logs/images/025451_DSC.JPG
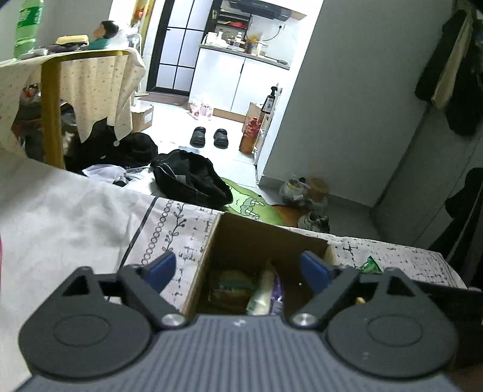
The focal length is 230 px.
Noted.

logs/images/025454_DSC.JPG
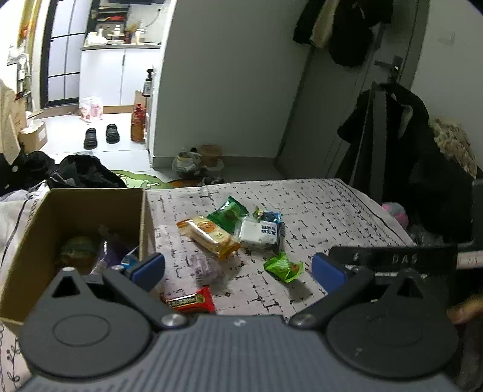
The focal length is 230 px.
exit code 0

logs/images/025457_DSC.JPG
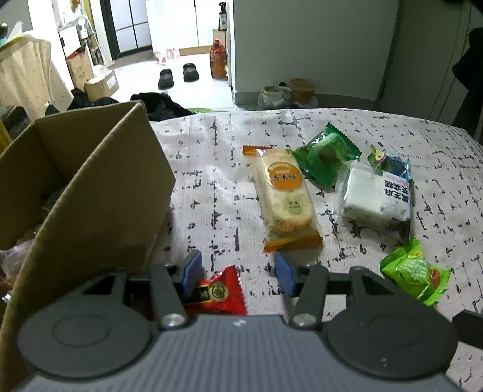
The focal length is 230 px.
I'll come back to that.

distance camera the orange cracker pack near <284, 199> 0.166 metres
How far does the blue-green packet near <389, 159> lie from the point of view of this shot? 0.185 metres
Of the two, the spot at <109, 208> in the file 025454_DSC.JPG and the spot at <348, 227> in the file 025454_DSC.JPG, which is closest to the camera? the spot at <109, 208> in the file 025454_DSC.JPG
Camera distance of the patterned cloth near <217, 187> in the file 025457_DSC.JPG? 0.209 metres
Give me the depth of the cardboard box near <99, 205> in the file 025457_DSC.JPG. 0.098 metres
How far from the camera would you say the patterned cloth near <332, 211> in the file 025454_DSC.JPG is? 0.496 metres
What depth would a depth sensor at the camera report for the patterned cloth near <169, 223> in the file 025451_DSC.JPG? 0.365 metres
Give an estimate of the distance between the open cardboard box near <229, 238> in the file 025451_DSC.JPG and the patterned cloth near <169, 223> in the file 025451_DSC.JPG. 0.125 metres
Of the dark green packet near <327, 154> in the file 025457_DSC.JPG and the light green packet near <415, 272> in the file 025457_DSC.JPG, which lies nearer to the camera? the light green packet
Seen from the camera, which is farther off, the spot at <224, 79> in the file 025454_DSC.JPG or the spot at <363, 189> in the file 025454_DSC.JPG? the spot at <224, 79> in the file 025454_DSC.JPG
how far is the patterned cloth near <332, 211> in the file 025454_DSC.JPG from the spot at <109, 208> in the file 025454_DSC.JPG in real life 0.455 metres
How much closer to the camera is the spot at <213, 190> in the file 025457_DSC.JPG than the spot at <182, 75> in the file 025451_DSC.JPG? 2.305 metres
